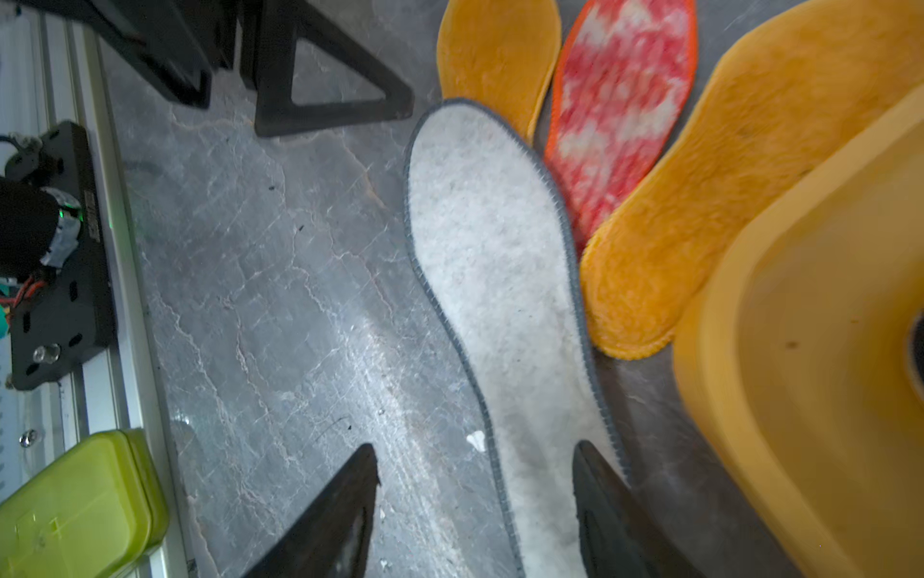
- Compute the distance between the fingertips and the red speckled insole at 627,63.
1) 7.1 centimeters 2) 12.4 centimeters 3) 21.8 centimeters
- 3
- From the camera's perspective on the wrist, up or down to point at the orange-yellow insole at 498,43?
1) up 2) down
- 1
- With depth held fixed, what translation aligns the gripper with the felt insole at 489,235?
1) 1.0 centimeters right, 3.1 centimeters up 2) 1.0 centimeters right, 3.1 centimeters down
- 1
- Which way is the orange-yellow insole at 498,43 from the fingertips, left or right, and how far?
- 1.7 centimeters right.
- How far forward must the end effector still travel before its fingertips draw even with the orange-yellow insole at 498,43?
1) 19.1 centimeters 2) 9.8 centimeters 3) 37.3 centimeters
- 1
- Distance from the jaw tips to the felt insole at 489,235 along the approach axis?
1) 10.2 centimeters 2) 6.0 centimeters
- 1
